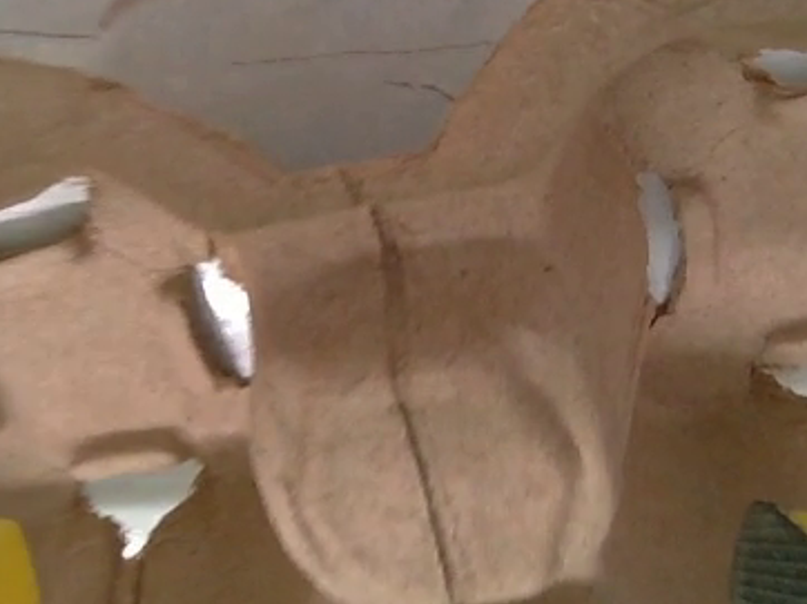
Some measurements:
| Camera frame vertical offset sign from the tool axis for the brown pulp carrier near (x=406, y=431) | Up |
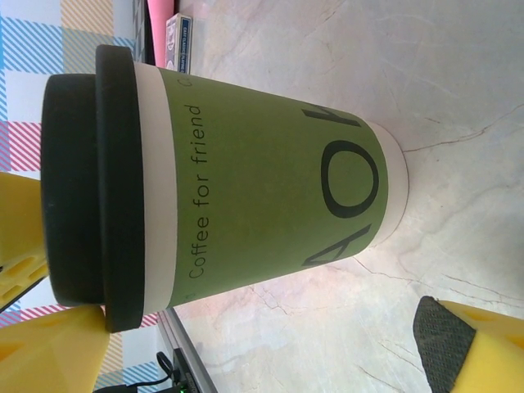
| Camera frame vertical offset sign from the tool axis for the green cup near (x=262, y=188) | Up |
